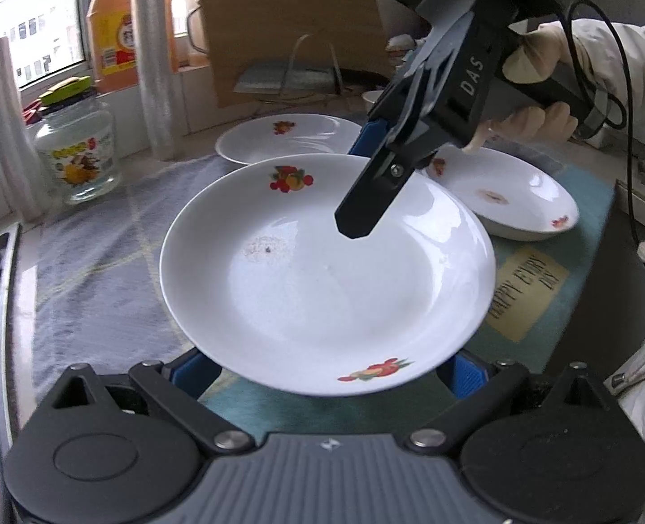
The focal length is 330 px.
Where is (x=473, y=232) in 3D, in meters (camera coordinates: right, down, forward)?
(0.082, -0.016, 0.169)

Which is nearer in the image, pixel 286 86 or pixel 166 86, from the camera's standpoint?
pixel 166 86

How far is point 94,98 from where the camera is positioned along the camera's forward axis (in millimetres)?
305

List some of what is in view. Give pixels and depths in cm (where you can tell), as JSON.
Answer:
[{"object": "white plate", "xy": [329, 274], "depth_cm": 18.6}, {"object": "wooden board", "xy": [288, 28], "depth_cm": 43.0}, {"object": "orange bottle", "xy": [123, 36], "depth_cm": 33.5}, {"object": "glass jar", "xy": [76, 158]}]

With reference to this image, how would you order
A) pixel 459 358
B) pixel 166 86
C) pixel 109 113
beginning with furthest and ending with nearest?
pixel 166 86 > pixel 109 113 > pixel 459 358

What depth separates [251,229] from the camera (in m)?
0.210

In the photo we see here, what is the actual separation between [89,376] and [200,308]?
0.072 m

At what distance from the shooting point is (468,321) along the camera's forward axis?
13.0 centimetres

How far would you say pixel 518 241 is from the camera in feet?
0.912

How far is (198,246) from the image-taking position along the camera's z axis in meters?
0.180

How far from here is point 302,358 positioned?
5.66 inches

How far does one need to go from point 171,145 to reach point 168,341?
321 mm

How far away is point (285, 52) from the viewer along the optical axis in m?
0.440

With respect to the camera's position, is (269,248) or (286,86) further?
(286,86)

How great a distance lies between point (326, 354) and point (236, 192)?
12.3 centimetres

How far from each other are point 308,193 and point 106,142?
0.949ft

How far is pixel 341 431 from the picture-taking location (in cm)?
15.4

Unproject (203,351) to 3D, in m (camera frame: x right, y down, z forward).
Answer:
(-0.044, 0.033, 0.116)
